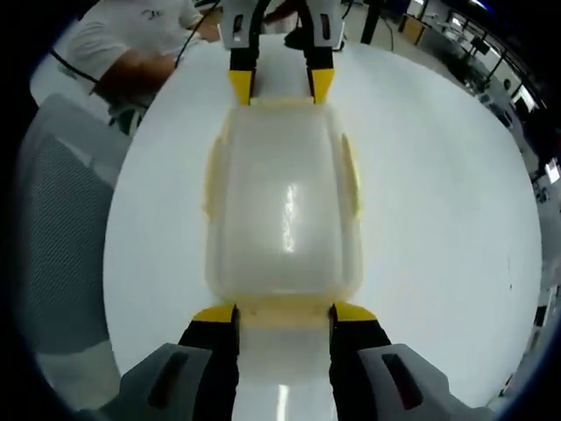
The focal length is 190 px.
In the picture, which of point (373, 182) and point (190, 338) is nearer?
point (190, 338)

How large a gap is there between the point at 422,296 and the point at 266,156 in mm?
186

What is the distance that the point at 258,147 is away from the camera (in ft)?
0.505

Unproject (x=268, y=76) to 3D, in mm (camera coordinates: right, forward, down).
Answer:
(-19, 185, -176)

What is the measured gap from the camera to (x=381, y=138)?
0.159 m

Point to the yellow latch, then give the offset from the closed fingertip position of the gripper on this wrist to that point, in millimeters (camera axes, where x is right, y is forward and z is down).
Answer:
(283, 310), offset (-12, -7, 11)

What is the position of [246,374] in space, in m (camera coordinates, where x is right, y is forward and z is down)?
(-0.030, 0.106, 0.126)

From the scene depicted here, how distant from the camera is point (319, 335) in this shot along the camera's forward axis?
0.377ft

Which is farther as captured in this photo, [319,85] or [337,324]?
[319,85]

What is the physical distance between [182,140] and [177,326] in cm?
17.6

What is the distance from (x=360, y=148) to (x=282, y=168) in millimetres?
77

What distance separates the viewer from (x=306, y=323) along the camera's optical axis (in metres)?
0.117

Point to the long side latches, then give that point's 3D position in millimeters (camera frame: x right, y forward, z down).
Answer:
(351, 174), at (57, 147, -35)

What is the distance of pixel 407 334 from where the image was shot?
0.363ft

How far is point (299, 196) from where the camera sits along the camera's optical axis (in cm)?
14.2

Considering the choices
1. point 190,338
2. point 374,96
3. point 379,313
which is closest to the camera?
point 190,338

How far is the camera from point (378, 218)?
5.41 inches

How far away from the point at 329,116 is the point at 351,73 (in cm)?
11.7

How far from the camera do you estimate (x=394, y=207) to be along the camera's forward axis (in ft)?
0.459
